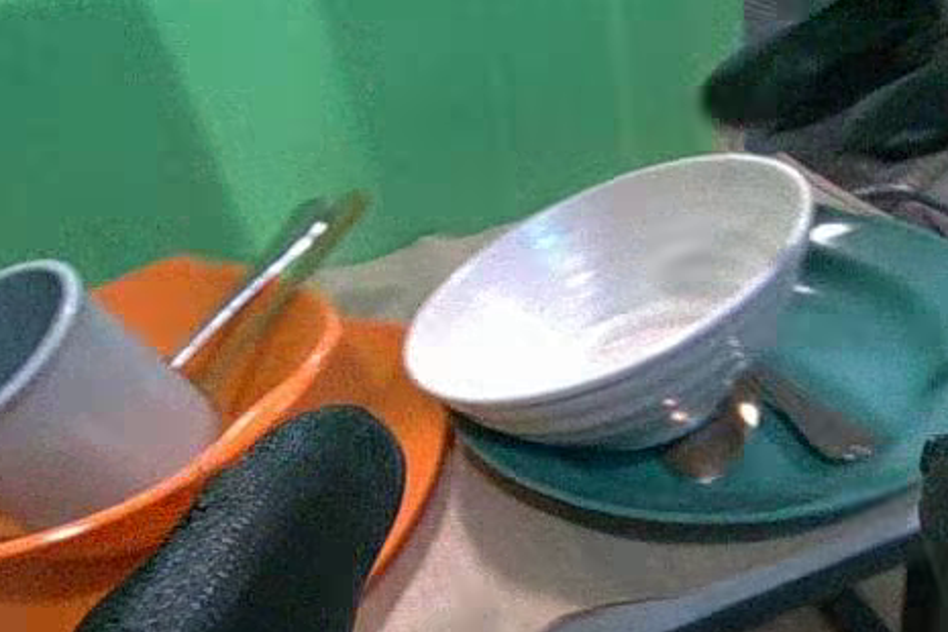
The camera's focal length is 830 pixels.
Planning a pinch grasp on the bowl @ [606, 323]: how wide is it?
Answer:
About 14.1 centimeters
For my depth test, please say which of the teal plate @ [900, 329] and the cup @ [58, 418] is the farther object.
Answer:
The teal plate
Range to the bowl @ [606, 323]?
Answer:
About 36.2 centimeters
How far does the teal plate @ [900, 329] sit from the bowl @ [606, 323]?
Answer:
About 12.3 centimeters
